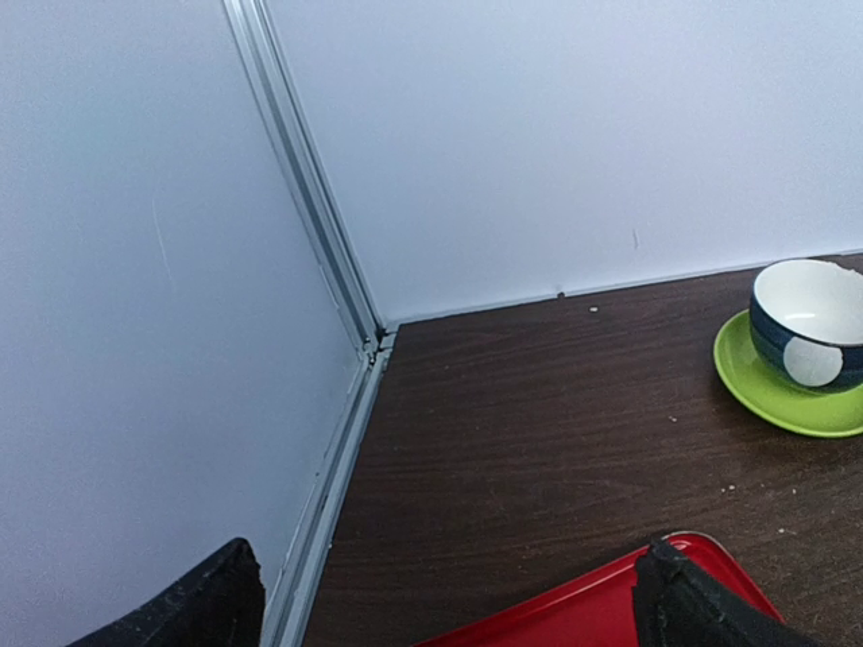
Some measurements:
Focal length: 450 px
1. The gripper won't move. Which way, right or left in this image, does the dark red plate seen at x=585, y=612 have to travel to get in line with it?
left
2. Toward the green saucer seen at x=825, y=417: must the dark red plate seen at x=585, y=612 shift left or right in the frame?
right
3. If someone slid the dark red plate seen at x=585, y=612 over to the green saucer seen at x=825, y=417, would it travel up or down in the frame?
up
